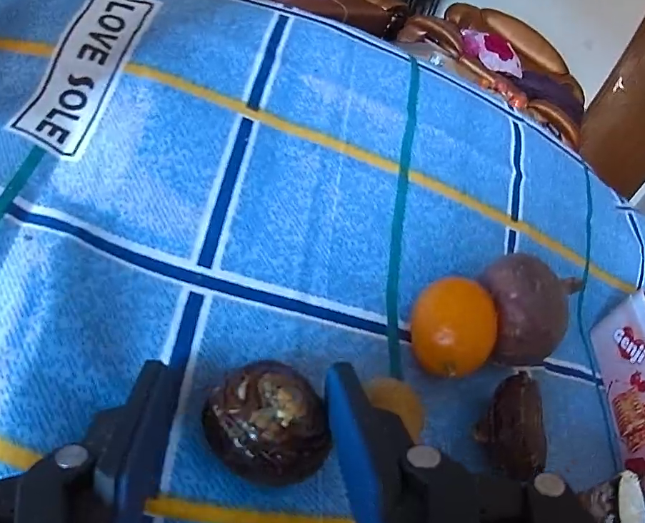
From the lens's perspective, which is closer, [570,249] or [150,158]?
[150,158]

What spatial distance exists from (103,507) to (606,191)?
0.356 meters

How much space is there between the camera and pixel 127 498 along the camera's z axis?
62 mm

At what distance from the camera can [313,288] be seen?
0.549ft

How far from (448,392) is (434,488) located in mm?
98

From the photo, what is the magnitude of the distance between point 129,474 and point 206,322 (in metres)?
0.075

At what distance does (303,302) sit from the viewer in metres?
0.161

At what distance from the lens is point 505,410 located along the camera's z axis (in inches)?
5.75

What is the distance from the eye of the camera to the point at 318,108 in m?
0.198

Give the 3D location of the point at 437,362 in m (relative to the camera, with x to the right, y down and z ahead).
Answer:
(0.044, 0.037, 0.157)

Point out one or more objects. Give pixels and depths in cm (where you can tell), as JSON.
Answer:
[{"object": "big purple fruit", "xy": [526, 308], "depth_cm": 16.4}, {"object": "dark cut fruit", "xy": [516, 422], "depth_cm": 14.1}, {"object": "small tan fruit", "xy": [394, 404]}, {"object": "dark wrinkled fruit", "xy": [267, 422], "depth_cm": 9.8}]

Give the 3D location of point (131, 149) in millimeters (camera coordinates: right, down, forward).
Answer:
(-73, -44, 153)

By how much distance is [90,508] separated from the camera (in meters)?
0.058

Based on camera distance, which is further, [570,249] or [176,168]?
[570,249]

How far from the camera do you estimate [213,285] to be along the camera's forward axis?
0.149 meters

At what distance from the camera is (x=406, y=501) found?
0.073 m

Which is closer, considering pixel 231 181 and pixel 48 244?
pixel 48 244

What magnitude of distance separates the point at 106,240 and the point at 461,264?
0.160 m
